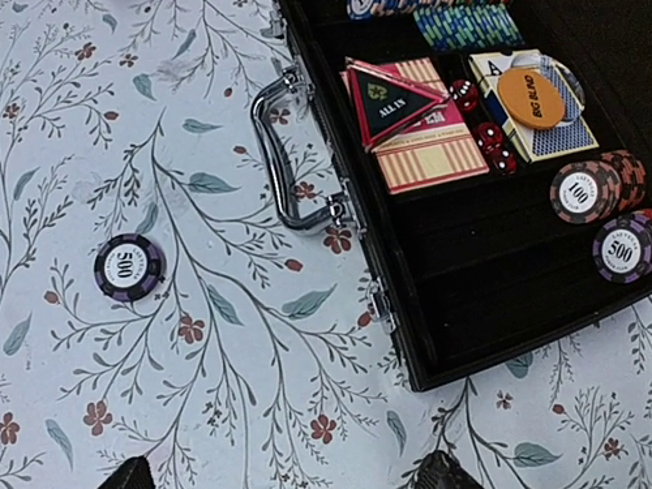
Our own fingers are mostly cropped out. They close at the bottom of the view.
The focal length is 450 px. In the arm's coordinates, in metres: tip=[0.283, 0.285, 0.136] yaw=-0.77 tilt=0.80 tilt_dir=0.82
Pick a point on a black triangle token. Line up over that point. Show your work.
Black triangle token: pixel (389, 101)
Spot straight below the gripper: (289, 443)
Offset right in the picture ~ 0.064 m
Offset up in the picture ~ 0.186 m
Picture right, in the arm's axes = (cos(yaw), sin(yaw)) = (cos(-0.77), sin(-0.77)) = (0.718, -0.696)
Picture up, in the arm's axes = (-sin(yaw), cos(yaw)) = (0.696, 0.718)
Move = offset right * picture right + offset up * picture up = 0.064 * (0.718, -0.696) + 0.186 * (0.696, 0.718) = (0.175, 0.089) m
Target = tip + move = (0.283, 0.285) + (0.175, 0.089) = (0.458, 0.374) m
Distance to move = sqrt(0.175**2 + 0.089**2) = 0.196 m
Lined up already (within 0.02 m)? 0.196 >= 0.02, so no
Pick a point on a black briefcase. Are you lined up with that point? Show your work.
Black briefcase: pixel (481, 274)
Spot straight below the gripper: (289, 443)
Offset right in the picture ~ 0.107 m
Offset up in the picture ~ 0.082 m
Picture right, in the arm's axes = (cos(yaw), sin(yaw)) = (cos(-0.77), sin(-0.77)) = (0.718, -0.696)
Picture up, in the arm's axes = (-sin(yaw), cos(yaw)) = (0.696, 0.718)
Move = offset right * picture right + offset up * picture up = 0.107 * (0.718, -0.696) + 0.082 * (0.696, 0.718) = (0.134, -0.016) m
Target = tip + move = (0.283, 0.285) + (0.134, -0.016) = (0.417, 0.269) m
Distance to move = sqrt(0.134**2 + (-0.016)**2) = 0.135 m
Lined up (within 0.02 m)? 0.135 >= 0.02, so no
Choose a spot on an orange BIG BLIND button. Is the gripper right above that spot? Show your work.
Orange BIG BLIND button: pixel (531, 98)
Spot straight below the gripper: (289, 443)
Offset right in the picture ~ 0.158 m
Offset up in the picture ~ 0.187 m
Picture right, in the arm's axes = (cos(yaw), sin(yaw)) = (cos(-0.77), sin(-0.77)) = (0.718, -0.696)
Picture up, in the arm's axes = (-sin(yaw), cos(yaw)) = (0.696, 0.718)
Move = offset right * picture right + offset up * picture up = 0.158 * (0.718, -0.696) + 0.187 * (0.696, 0.718) = (0.244, 0.024) m
Target = tip + move = (0.283, 0.285) + (0.244, 0.024) = (0.527, 0.309) m
Distance to move = sqrt(0.244**2 + 0.024**2) = 0.245 m
Lined up (within 0.02 m)? 0.245 >= 0.02, so no
